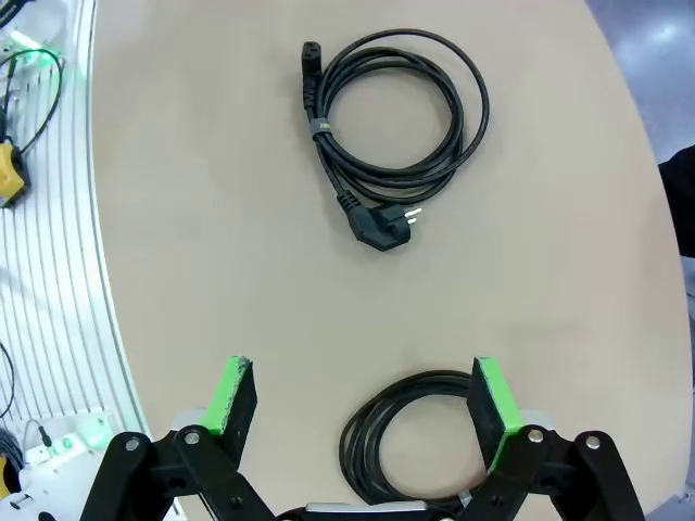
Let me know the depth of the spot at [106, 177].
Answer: The spot at [106, 177] sits about 33.1 cm away.
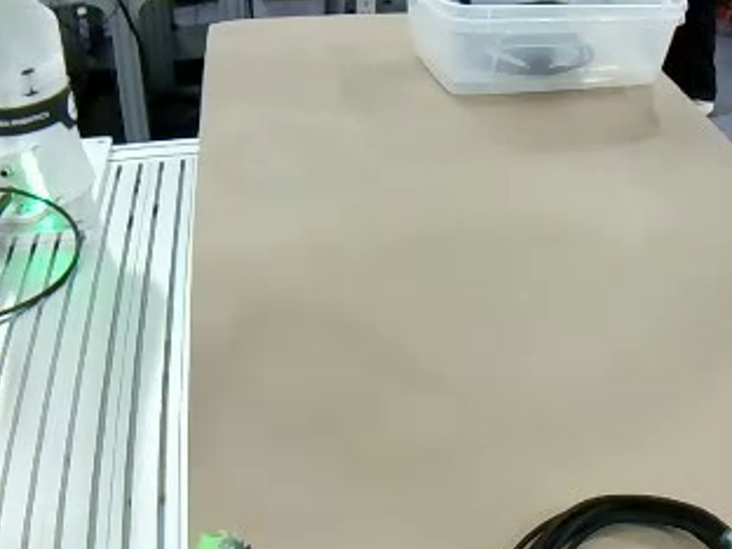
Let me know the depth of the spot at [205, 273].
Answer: The spot at [205, 273] sits about 70.3 cm away.
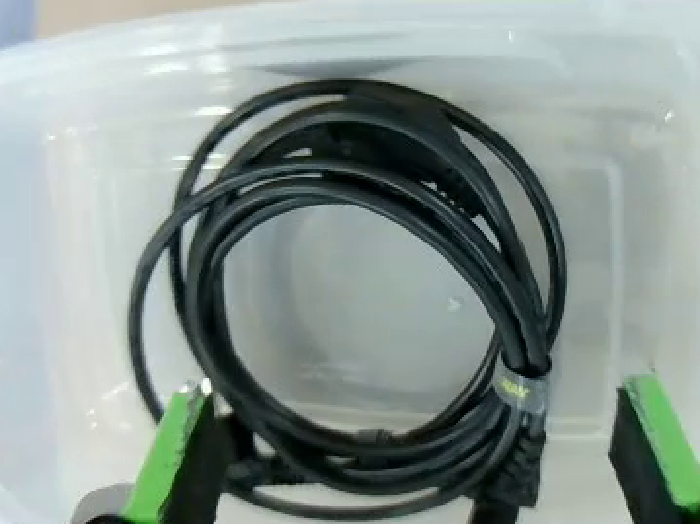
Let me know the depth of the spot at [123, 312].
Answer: The spot at [123, 312] sits about 33.8 cm away.
